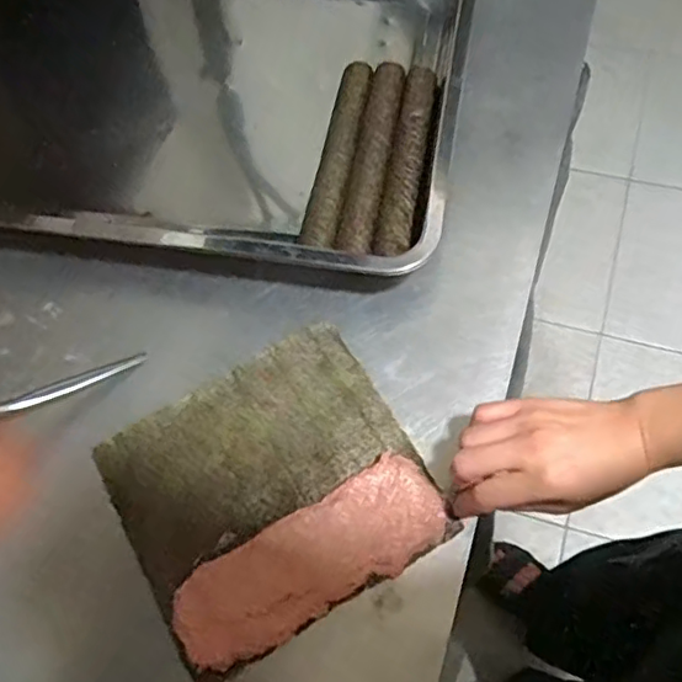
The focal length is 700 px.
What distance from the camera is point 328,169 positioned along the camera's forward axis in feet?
1.899

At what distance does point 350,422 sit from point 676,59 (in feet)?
4.736

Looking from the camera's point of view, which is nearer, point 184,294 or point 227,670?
point 227,670

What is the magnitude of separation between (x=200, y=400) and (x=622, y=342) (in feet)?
3.544

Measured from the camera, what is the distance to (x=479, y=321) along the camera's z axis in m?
0.531

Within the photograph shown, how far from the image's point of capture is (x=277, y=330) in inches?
21.35

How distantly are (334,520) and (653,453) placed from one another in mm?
204

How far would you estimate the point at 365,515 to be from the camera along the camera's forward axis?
465 millimetres

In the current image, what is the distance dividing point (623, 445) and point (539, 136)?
0.311 metres

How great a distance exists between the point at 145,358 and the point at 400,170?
25.3 centimetres

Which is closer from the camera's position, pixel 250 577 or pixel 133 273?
pixel 250 577

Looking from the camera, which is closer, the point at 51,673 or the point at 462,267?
the point at 51,673

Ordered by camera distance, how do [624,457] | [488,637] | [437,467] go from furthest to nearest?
[488,637], [437,467], [624,457]

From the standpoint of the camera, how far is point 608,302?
1435 mm

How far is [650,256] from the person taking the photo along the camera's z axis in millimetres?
1474

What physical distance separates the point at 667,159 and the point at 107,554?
4.841ft

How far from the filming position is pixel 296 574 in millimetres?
450

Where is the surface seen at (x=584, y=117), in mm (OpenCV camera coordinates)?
(546, -502, 1566)

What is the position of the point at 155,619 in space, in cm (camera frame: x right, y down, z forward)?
(-12.0, 18.1, 45.3)

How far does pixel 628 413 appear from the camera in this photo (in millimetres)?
435

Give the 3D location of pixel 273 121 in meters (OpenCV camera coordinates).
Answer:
(-0.077, -0.253, 0.803)

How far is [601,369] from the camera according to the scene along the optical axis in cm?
136.4

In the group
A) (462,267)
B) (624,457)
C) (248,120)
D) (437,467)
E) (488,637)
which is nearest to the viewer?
(624,457)
